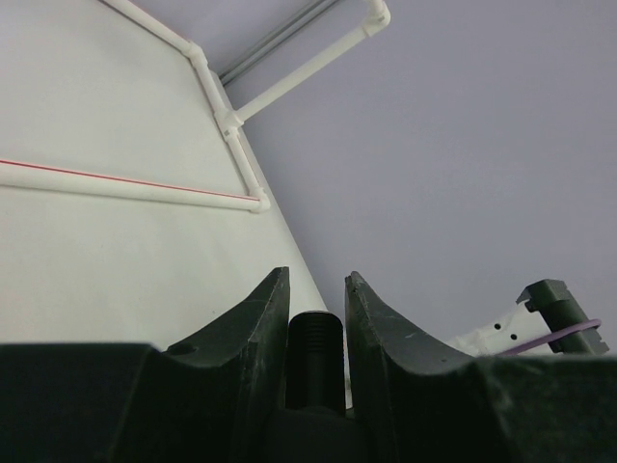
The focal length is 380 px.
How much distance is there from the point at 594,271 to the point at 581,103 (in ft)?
1.04

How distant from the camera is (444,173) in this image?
0.80m

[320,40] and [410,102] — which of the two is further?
[320,40]

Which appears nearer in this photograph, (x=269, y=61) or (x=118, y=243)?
(x=118, y=243)

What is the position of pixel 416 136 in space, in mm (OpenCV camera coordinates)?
(225, -208, 817)

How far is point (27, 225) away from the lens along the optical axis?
1.104 feet

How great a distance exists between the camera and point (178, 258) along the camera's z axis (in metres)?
0.49

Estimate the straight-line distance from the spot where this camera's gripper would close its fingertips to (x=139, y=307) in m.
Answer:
0.32

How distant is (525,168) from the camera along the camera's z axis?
740 mm

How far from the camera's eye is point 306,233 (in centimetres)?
90.7

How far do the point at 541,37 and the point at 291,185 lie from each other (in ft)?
1.97

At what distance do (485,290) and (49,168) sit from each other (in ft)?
2.47

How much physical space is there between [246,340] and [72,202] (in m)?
0.39

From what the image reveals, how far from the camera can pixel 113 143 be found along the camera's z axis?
0.49 m

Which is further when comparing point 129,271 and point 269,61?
point 269,61

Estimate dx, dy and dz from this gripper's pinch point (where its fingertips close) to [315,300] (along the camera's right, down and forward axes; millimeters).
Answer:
(4, 128, 664)

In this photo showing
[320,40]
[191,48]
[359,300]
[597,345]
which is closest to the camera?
[359,300]

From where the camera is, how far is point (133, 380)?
33 mm

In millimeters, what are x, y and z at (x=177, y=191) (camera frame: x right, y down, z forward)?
(-189, -57, 525)

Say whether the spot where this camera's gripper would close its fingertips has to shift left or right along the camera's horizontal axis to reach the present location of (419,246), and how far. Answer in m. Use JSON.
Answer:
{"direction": "right", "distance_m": 0.229}

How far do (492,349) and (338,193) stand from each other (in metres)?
0.54

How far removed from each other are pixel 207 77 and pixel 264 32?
0.21 m

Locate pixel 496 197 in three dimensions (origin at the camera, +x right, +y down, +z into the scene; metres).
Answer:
(0.370, -0.071, 0.760)

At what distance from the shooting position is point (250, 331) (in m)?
0.09

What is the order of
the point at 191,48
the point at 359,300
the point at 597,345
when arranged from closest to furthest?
the point at 359,300, the point at 597,345, the point at 191,48

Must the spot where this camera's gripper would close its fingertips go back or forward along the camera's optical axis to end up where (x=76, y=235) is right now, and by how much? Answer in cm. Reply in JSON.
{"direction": "forward", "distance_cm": 22.5}

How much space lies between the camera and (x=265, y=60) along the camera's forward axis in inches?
37.56
